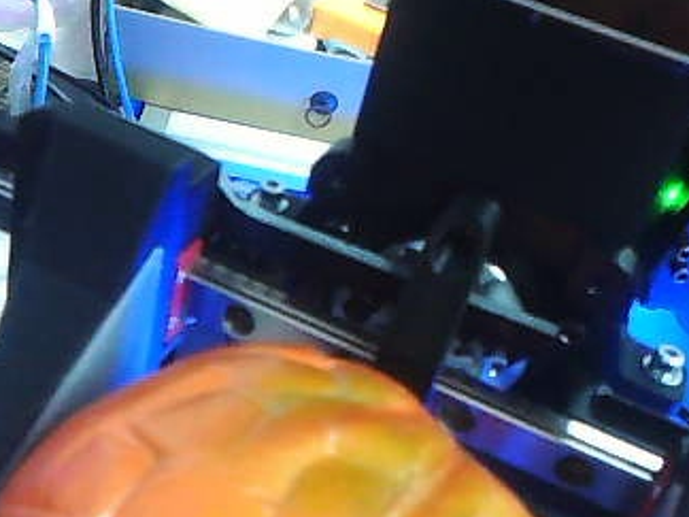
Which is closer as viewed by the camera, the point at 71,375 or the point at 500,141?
the point at 71,375

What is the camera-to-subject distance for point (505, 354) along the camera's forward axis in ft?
0.54

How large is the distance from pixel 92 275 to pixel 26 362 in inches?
0.66

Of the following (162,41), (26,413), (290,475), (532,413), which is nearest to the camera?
(290,475)

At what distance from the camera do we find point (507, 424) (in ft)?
0.52

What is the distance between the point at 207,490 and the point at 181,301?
6.4 centimetres

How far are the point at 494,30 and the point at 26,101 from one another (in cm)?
42.2

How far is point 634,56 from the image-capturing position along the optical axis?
0.468ft

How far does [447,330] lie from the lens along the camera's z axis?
15.2 cm

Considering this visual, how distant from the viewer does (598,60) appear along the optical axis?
5.75 inches

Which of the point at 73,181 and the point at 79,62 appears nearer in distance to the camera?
the point at 73,181

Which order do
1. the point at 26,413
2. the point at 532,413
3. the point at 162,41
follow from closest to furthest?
the point at 26,413 → the point at 532,413 → the point at 162,41

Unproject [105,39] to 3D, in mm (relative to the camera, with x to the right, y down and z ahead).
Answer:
(-152, -139, 606)

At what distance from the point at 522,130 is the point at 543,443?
0.168 feet

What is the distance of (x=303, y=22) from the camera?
0.69 metres

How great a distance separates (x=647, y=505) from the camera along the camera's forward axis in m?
0.15

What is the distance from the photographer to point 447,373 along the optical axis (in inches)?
6.20

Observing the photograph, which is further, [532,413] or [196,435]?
[532,413]

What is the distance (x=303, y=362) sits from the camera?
0.12 metres

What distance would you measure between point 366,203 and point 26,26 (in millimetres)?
533

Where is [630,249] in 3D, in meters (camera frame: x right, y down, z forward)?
(0.050, -0.002, 0.168)

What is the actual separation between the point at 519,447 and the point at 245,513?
7.2 cm

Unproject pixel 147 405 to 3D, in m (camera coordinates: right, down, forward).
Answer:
(-0.023, 0.017, 0.113)
